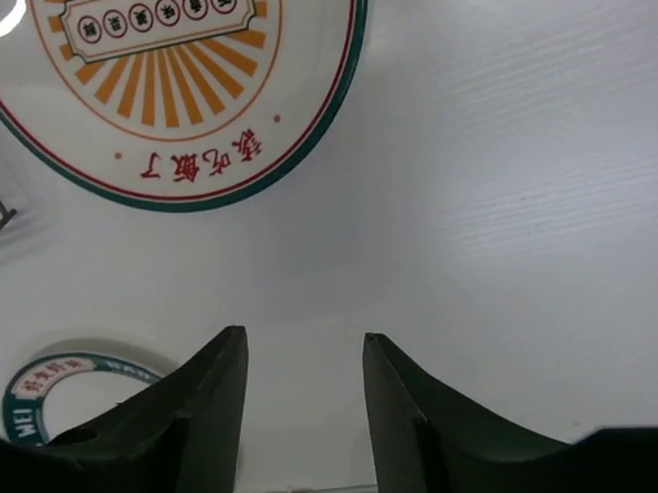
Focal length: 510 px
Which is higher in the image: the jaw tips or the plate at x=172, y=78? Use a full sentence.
In the image, the plate at x=172, y=78 appears higher than the jaw tips.
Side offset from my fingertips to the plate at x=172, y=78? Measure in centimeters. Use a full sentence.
Laterally, the plate at x=172, y=78 lies away from the gripper tips by 6.4 centimeters left.
